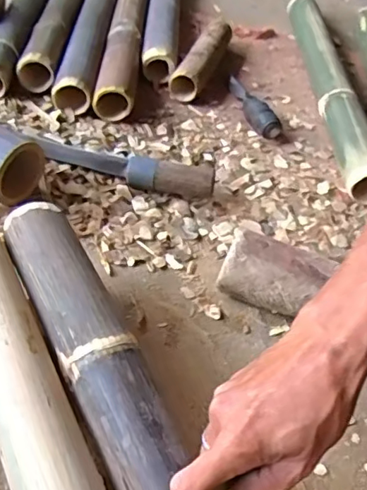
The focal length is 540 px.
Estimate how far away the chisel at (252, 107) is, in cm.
83.7
